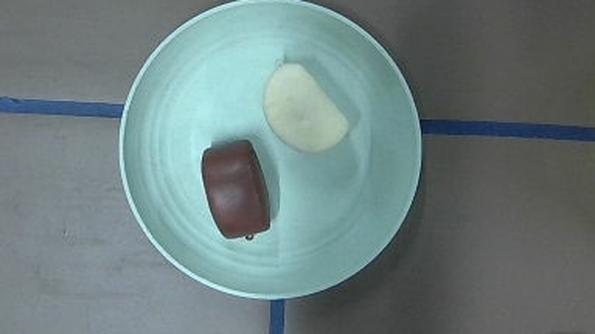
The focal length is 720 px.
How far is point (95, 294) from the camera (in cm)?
50.6
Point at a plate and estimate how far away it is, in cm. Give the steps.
Location: (199, 95)
Endpoints: (120, 149), (421, 149)
Span in the image = 421 - 120 = 301 px
Real span ≈ 20.1 cm
Depth = focal length * real span / span in the image = 720 * 20.1 / 301 = 48.1 cm
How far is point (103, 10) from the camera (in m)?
0.504
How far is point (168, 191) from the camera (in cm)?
49.8
